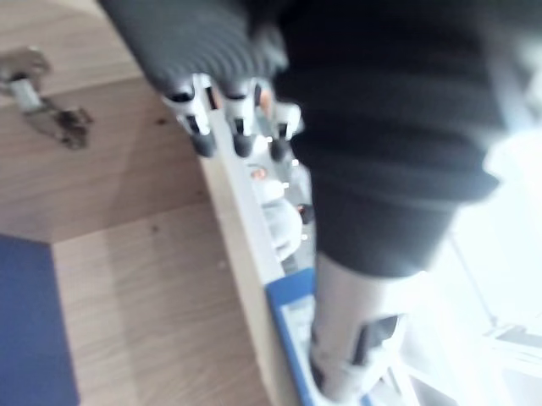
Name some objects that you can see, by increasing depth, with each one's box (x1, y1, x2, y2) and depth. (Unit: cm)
metal cabinet hinge: [0, 47, 92, 150], 15.1 cm
wooden cabinet: [0, 0, 273, 406], 38.3 cm

